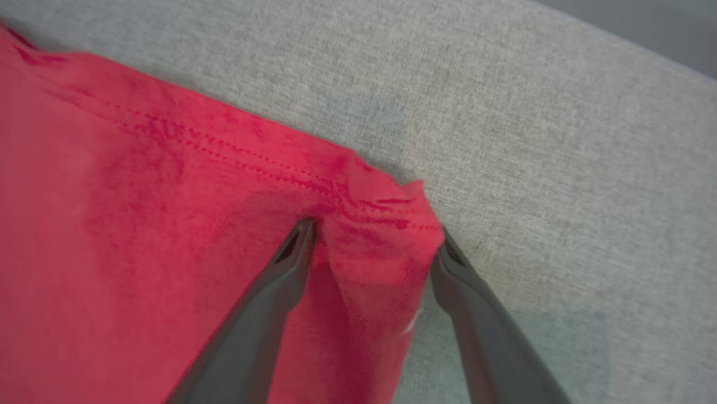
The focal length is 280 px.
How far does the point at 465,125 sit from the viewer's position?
111mm

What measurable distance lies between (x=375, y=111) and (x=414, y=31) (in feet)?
0.118

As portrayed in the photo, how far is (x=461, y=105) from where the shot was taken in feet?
0.364

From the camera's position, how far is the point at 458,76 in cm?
11.1

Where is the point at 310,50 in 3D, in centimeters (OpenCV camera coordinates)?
(-1.9, -6.3, 11.4)

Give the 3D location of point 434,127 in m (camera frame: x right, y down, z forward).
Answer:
(0.032, -0.030, 0.113)

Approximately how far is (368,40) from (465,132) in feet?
0.180

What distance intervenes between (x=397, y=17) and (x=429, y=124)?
46 millimetres

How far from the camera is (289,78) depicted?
0.114m

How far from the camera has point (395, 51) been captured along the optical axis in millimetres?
113

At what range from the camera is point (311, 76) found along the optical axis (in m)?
0.115

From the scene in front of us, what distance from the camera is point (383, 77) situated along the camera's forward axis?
0.114 m

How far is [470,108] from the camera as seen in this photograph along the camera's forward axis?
0.110 metres

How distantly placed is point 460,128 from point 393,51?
4.2cm

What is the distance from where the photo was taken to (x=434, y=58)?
0.111 metres

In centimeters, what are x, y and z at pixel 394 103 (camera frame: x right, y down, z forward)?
(1.5, -4.0, 11.4)
